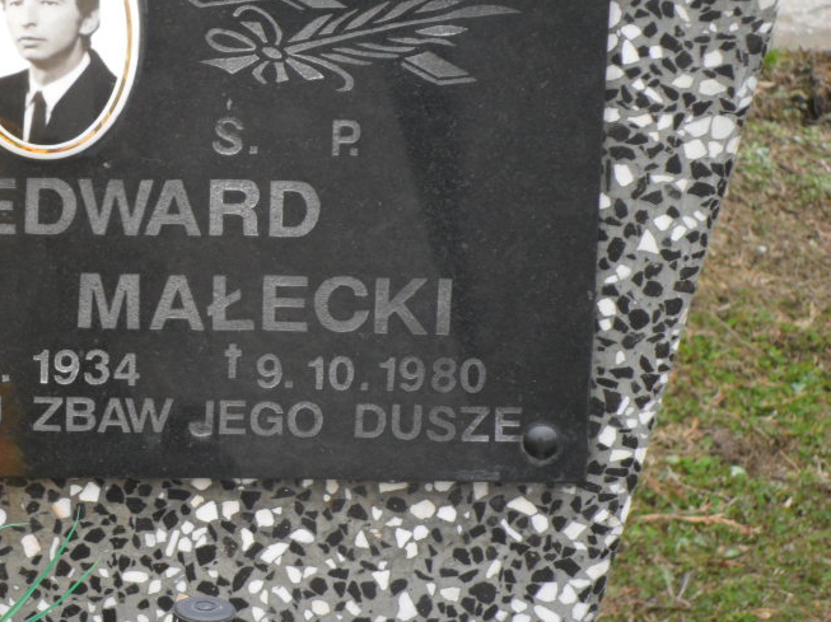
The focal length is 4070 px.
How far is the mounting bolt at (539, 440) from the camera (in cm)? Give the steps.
Edges: (522, 442), (561, 442)
True size: about 2.3 cm
Apparent size = 561 - 522 = 39 px
Depth = focal length * true size / apparent size = 4070 * 2.3 / 39 = 240.0 cm
